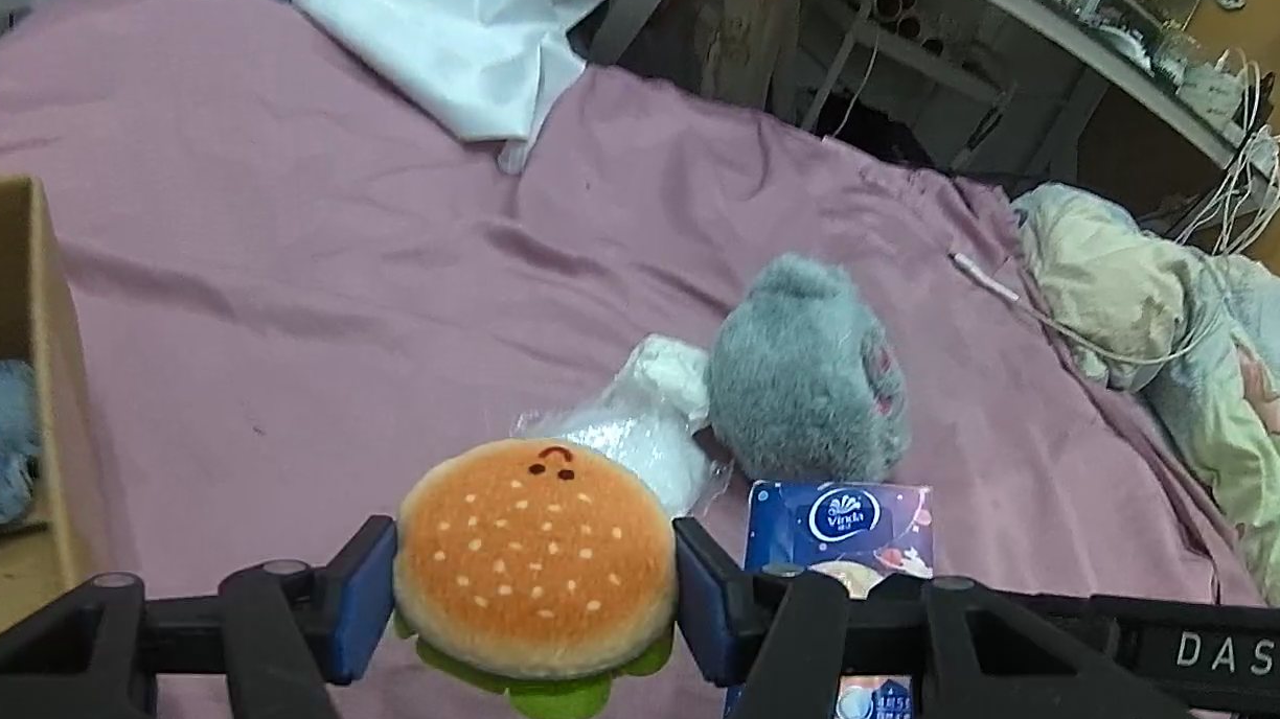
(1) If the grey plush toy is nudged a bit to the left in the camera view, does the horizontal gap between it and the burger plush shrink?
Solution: Yes
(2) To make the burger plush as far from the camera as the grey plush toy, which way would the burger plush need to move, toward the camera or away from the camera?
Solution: Away from the camera
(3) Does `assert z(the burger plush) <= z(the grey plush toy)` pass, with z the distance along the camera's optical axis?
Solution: Yes
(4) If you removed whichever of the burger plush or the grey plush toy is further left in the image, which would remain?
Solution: The grey plush toy
